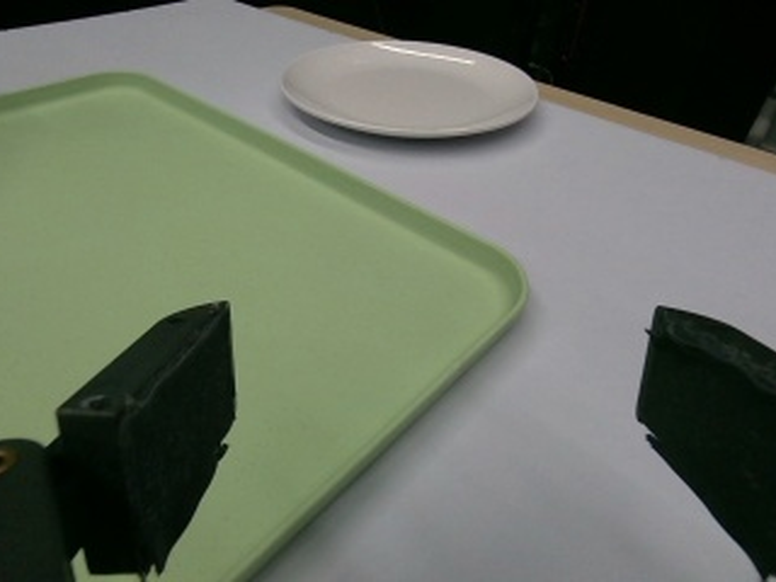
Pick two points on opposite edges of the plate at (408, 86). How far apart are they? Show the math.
True span ≈ 19.7 cm
Edges: (282, 88), (537, 88)
Span in the image = 537 - 282 = 255 px
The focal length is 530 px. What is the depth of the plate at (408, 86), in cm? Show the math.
Depth = focal length * true span / span in the image = 530 * 19.7 / 255 = 40.9 cm
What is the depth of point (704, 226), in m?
0.30
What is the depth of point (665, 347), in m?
0.09
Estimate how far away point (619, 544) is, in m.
0.17
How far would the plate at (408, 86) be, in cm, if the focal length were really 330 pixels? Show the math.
Depth = focal length * true span / span in the image = 330 * 19.7 / 255 = 25.5 cm
